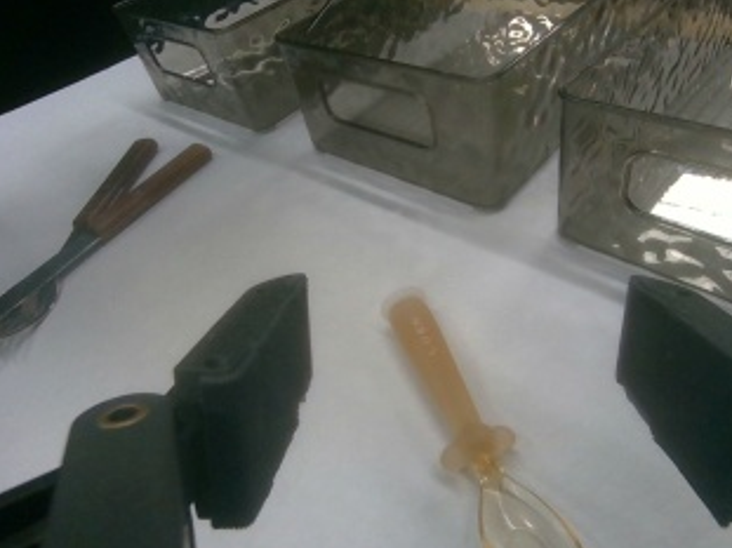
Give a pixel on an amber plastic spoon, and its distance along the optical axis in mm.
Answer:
(462,433), 180 mm

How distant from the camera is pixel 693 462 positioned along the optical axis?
0.073m

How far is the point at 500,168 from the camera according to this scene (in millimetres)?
256

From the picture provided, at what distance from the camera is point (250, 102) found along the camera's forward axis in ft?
1.226

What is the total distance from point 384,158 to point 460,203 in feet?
0.180

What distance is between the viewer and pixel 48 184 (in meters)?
0.399

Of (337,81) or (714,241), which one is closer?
(714,241)

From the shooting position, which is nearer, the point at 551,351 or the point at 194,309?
the point at 551,351

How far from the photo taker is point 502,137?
0.244m

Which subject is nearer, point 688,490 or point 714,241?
point 688,490

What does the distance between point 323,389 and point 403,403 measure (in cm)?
3.6

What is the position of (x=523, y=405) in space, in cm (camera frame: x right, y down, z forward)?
(6.1, 5.1, 19.2)

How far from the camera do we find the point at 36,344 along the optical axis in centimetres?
27.7

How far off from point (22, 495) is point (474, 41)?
452 mm

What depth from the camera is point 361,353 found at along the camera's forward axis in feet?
0.745

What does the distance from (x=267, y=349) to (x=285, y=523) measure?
131mm

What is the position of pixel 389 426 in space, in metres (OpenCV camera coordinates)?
(0.010, 0.059, 0.199)

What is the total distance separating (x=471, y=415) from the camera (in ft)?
0.607
